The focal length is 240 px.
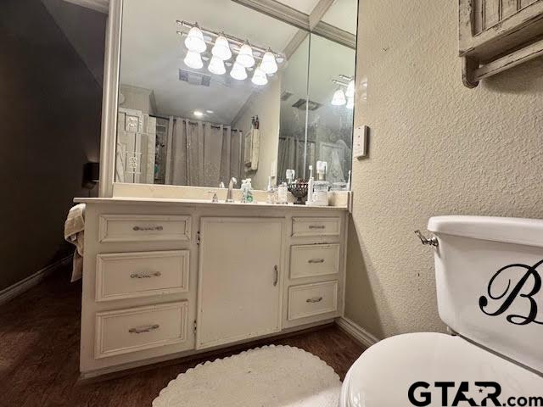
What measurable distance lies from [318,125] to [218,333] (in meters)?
1.55

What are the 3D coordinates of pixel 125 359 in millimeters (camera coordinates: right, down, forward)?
(-599, 645, 982)

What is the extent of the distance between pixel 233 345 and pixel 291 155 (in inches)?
54.3

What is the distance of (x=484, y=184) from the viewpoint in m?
0.83

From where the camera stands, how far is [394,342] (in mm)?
623

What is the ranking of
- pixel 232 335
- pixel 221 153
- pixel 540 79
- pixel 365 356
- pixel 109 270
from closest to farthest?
1. pixel 365 356
2. pixel 540 79
3. pixel 109 270
4. pixel 232 335
5. pixel 221 153

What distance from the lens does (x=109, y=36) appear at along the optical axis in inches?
54.1

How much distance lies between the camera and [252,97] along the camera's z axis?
6.03 ft

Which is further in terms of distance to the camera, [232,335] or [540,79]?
[232,335]

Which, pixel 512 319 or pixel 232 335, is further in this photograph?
pixel 232 335

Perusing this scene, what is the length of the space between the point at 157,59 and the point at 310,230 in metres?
1.48

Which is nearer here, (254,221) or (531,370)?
(531,370)

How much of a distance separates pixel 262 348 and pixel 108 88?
1648 mm

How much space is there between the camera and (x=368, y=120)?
1.33 meters

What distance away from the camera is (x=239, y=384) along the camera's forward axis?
3.21 feet

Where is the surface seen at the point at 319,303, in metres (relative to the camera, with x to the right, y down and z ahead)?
(0.28, 0.58, 1.38)

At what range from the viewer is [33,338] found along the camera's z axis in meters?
1.25

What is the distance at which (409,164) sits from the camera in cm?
108

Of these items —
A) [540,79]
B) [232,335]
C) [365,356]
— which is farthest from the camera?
[232,335]

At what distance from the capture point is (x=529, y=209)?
726 millimetres

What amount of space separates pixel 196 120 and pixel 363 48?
1.14m

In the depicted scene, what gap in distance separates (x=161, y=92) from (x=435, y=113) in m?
1.57

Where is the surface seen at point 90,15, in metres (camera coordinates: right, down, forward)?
(-1.46, -1.51, 1.92)
